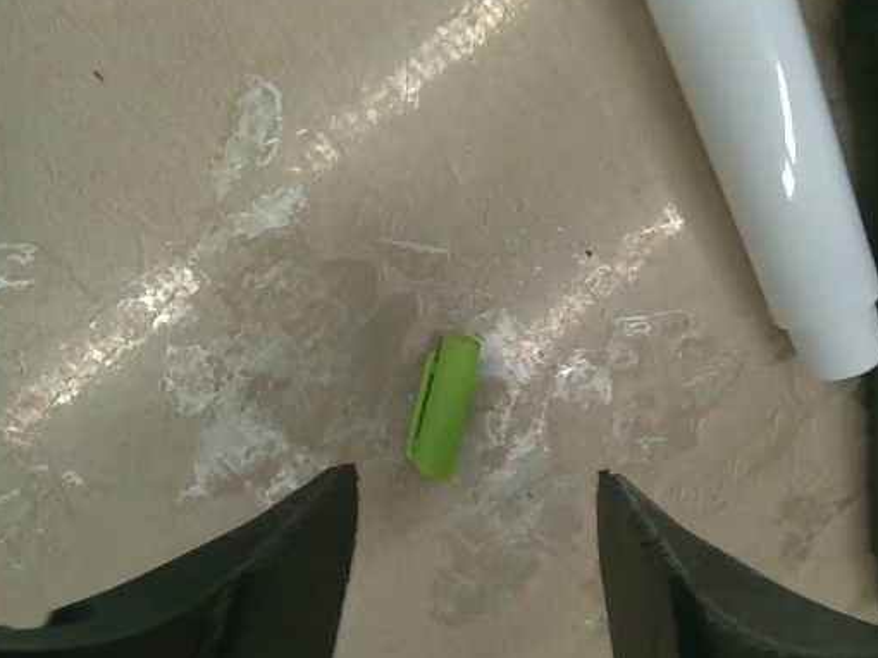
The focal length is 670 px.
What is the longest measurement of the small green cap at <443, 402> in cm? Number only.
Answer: 4.3
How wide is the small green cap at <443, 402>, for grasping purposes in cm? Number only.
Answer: 1.5
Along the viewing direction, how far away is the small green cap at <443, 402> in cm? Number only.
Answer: 19.1
